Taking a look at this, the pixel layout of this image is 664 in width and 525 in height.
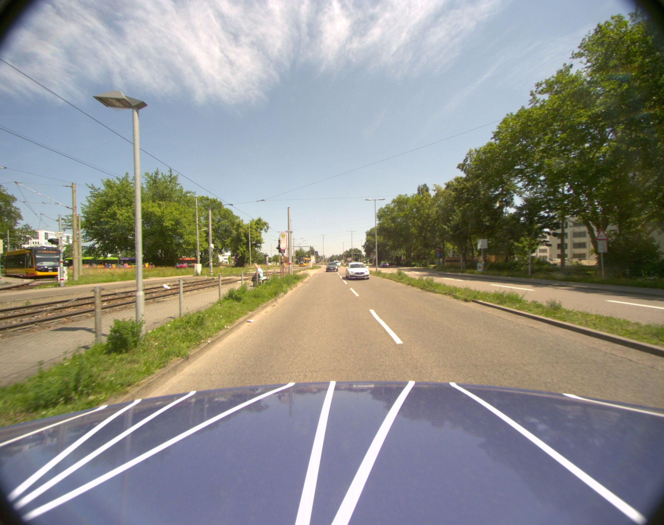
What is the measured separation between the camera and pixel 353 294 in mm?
11020

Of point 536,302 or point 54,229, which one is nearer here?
point 536,302

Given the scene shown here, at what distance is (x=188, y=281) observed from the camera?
18.8 meters

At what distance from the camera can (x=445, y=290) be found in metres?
10.5

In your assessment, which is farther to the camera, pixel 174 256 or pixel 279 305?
pixel 174 256

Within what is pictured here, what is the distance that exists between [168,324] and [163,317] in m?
1.21

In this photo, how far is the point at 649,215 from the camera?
17456mm

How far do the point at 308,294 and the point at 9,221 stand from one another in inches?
2810

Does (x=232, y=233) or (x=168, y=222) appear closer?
(x=168, y=222)

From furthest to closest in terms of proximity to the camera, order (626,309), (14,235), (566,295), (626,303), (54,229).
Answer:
(14,235) → (54,229) → (566,295) → (626,303) → (626,309)

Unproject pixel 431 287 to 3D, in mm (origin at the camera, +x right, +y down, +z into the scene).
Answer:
(4852, 1104, 11495)

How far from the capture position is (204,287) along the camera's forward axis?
53.0 ft

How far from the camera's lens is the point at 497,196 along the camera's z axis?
88.6 ft

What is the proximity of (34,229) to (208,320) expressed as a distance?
74623 millimetres

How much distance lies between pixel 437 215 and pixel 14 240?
80.6 metres

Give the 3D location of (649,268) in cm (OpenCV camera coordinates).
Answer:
(2023, 23, 1495)

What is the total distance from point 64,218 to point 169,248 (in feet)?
59.8

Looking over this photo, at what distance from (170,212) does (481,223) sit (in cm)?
5128

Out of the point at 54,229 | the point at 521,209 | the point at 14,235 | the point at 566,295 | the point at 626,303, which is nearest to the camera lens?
the point at 626,303

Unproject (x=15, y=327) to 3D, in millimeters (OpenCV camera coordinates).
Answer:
(-8794, 1720, 6459)

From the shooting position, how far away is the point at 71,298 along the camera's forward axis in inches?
403

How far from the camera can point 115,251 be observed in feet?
147

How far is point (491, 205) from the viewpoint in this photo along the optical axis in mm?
27076
